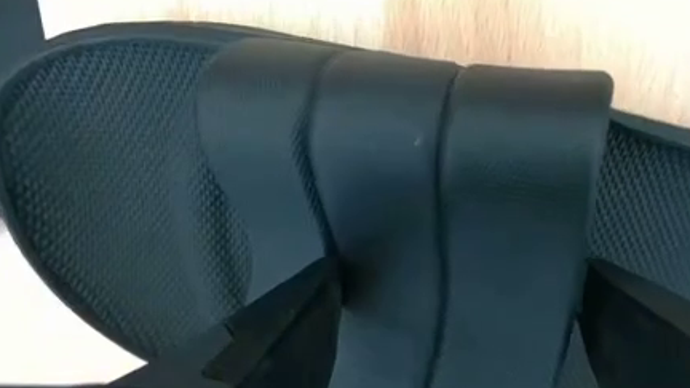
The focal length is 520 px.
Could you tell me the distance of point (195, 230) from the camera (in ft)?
0.449

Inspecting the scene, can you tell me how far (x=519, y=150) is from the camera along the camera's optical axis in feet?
0.296

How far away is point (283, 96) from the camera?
103 millimetres

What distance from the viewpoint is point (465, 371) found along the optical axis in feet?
0.365

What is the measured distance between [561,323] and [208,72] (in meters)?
0.089

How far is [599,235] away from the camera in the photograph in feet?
0.379

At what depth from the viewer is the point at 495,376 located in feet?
0.358

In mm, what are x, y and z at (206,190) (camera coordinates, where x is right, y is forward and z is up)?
(-33, 132, 1)

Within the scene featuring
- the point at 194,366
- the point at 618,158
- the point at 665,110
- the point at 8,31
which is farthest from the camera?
the point at 8,31

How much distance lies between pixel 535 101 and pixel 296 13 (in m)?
0.071

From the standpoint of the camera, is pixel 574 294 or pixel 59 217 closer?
pixel 574 294

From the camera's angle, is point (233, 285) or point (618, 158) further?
point (233, 285)

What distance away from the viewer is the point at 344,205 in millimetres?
105

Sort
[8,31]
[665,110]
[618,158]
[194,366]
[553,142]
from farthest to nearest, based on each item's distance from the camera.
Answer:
[8,31], [665,110], [618,158], [553,142], [194,366]

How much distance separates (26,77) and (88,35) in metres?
0.019

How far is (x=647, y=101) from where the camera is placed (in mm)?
130

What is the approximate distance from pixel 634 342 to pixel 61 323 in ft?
1.226

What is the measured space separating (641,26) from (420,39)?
0.057 meters

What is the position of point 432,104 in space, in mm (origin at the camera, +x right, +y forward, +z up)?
(16, 94, 16)

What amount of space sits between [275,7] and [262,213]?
0.184 feet

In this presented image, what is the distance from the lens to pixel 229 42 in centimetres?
12.1

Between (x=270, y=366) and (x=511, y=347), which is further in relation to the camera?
(x=511, y=347)

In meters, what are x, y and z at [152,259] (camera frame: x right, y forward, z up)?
(-0.051, 0.145, -0.017)
